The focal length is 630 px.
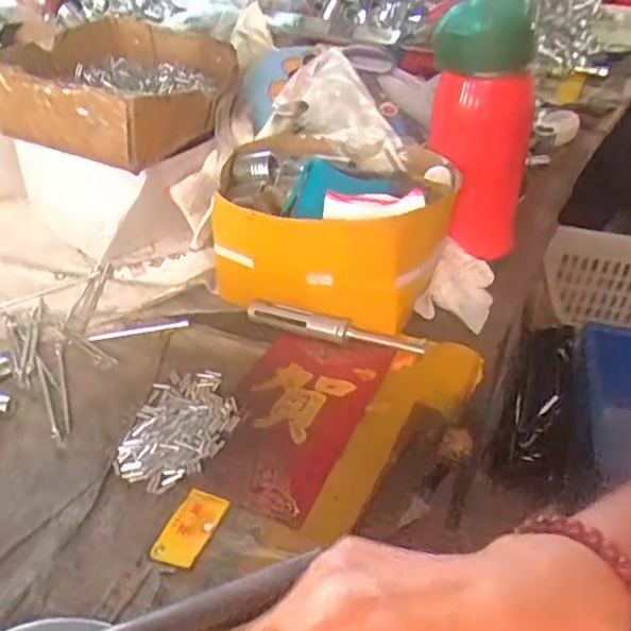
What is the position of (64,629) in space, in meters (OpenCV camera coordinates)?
(-0.113, 0.141, 0.283)

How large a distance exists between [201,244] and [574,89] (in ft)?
2.56

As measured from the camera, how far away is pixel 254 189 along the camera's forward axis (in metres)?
0.50

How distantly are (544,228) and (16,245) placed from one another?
1.607ft

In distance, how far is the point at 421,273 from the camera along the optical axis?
1.469ft

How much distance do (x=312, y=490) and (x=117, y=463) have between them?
4.63 inches

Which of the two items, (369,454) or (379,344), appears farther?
(379,344)

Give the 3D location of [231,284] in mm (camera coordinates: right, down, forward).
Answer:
(-67, -25, 498)

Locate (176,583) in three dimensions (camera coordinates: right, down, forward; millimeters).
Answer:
(-68, 131, 308)

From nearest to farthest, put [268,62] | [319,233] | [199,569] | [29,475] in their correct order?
[199,569], [29,475], [319,233], [268,62]

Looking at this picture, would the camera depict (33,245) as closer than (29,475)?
No

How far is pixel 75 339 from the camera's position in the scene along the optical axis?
46.9 centimetres

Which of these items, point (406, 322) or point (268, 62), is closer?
point (406, 322)

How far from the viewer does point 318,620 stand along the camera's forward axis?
0.21 meters

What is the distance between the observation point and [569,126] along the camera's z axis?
791 millimetres

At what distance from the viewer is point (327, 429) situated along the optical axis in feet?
1.29

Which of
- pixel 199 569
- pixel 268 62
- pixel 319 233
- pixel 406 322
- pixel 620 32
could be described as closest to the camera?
pixel 199 569

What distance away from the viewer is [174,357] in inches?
17.88

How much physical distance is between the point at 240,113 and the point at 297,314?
0.682 ft

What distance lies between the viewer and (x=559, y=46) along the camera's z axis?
1.07 meters

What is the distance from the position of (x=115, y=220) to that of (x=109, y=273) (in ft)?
0.16

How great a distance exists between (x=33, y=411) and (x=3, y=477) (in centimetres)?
5.6

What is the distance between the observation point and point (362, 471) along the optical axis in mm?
371
